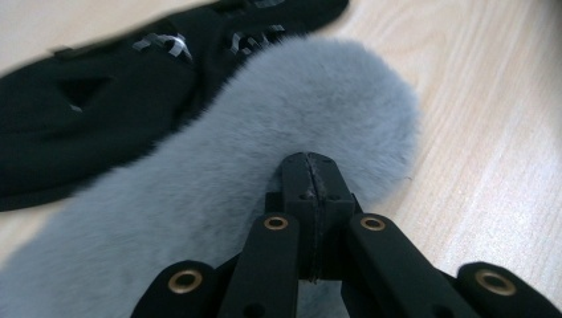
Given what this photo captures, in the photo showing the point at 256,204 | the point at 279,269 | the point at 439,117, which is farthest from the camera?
the point at 439,117

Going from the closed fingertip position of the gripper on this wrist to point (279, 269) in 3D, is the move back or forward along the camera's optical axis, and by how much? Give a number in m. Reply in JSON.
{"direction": "back", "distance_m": 0.058}

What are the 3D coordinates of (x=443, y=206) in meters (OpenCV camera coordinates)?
(0.068, 0.020, 0.120)

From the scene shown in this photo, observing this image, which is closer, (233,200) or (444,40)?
(233,200)

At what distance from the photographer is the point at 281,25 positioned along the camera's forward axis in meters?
0.158

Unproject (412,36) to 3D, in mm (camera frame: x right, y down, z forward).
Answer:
(70, -66, 153)

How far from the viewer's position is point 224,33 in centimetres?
15.7

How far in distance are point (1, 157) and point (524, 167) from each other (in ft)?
0.790

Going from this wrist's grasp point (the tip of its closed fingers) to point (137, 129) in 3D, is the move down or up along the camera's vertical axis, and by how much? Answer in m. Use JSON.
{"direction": "up", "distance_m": 0.022}

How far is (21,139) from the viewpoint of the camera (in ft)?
0.470

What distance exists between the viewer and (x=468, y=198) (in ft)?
0.394

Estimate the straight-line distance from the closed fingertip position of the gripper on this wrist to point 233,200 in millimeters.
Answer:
29

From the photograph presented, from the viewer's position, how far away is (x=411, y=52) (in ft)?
0.489

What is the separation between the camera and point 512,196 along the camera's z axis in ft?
0.386

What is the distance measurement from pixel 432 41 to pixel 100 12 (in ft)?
0.695

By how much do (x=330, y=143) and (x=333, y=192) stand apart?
0.041 m

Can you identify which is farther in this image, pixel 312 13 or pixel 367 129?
pixel 312 13

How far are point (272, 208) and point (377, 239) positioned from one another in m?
0.033

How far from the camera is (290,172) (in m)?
0.092

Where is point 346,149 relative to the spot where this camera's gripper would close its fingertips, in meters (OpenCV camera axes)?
(0.016, -0.012, 0.001)

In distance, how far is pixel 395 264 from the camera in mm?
57

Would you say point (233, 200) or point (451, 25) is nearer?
point (233, 200)

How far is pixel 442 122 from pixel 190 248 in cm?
12.1

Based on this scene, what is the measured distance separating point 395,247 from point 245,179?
6.1 cm

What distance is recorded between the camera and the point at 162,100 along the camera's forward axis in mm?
145

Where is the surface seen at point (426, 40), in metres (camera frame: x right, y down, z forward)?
(0.076, -0.063, 0.150)

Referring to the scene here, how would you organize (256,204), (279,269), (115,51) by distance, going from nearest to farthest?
(279,269) < (256,204) < (115,51)
